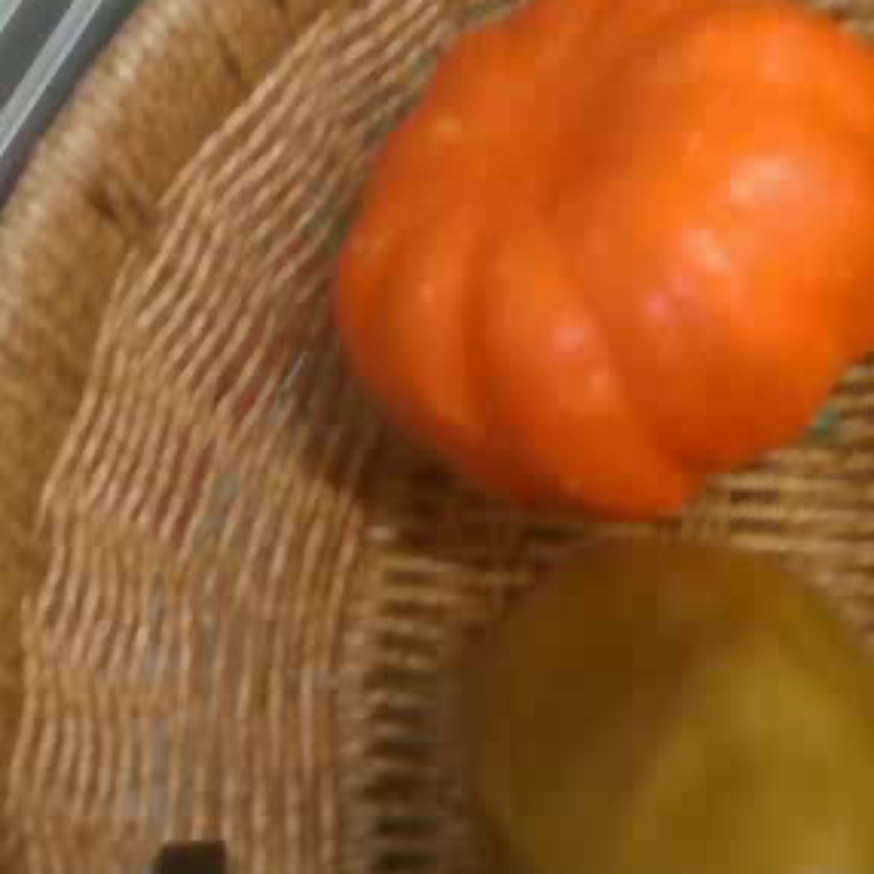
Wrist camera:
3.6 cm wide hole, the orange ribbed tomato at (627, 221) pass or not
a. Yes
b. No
b
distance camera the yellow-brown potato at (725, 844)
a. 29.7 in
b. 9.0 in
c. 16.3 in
b
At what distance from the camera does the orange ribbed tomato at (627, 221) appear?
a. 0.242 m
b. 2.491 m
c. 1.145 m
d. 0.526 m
a
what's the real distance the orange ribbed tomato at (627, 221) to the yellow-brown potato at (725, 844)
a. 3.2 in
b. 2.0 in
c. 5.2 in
a
